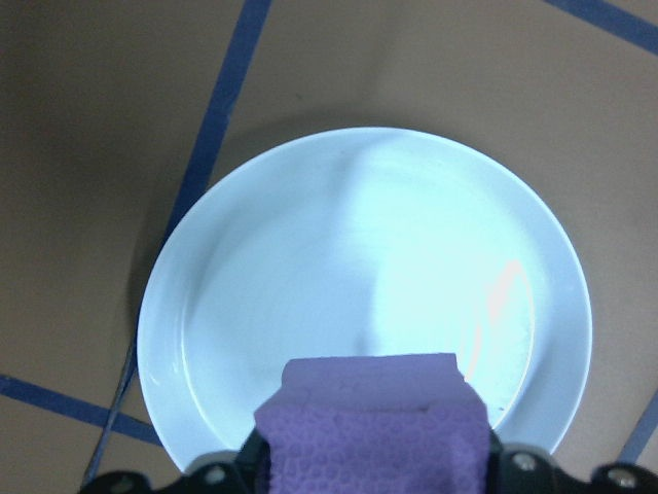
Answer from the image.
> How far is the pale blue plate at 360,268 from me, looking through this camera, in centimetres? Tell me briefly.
In this image, the depth of the pale blue plate at 360,268 is roughly 21.7 centimetres.
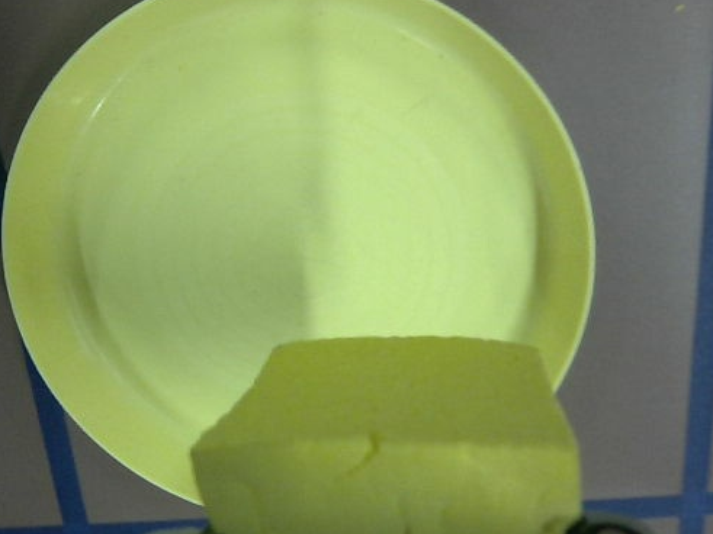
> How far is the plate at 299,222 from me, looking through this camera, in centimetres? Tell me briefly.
In this image, the depth of the plate at 299,222 is roughly 23.9 centimetres.
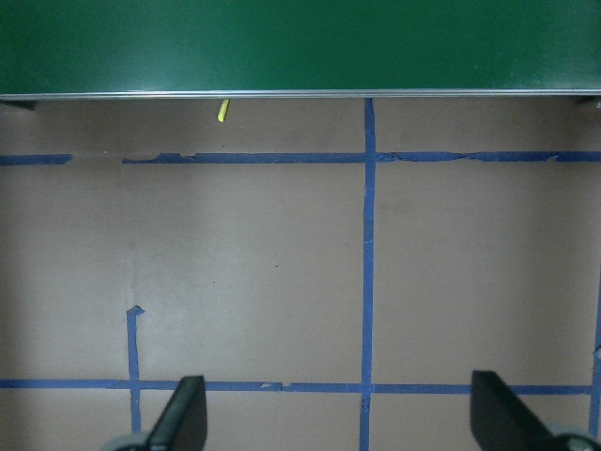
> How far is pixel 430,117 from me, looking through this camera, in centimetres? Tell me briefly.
In this image, the depth of pixel 430,117 is roughly 43.1 centimetres.
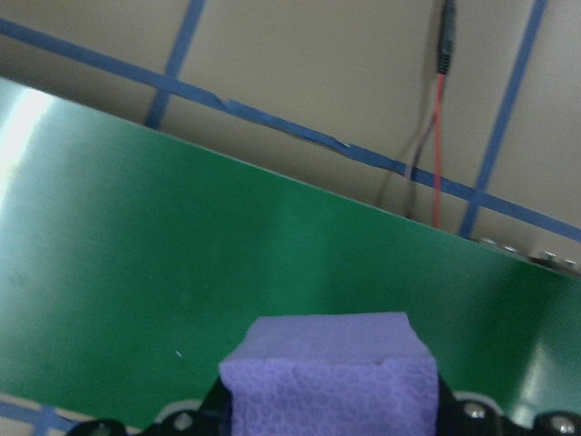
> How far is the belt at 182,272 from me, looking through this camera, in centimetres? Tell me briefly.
In this image, the depth of the belt at 182,272 is roughly 21.9 centimetres.
